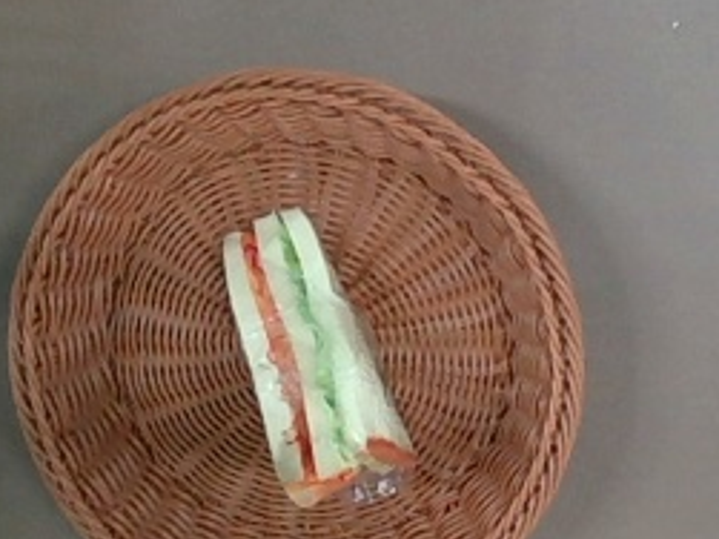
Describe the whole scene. A round, reddish-brown wicker basket sits on a plain grey surface. Inside it lies a wrapped sandwich made with white bread, with red and green layers of filling visible.
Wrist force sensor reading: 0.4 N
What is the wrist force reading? 0.4 N
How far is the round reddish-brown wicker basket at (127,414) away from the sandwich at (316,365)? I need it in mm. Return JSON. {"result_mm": 156}
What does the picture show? A wrapped sandwich lying in a round woven basket on a grey surface.
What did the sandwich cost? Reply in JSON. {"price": null, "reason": "cannot tell from the photo"}
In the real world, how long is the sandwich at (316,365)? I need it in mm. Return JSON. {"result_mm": 163}
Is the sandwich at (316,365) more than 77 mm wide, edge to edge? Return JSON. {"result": false}
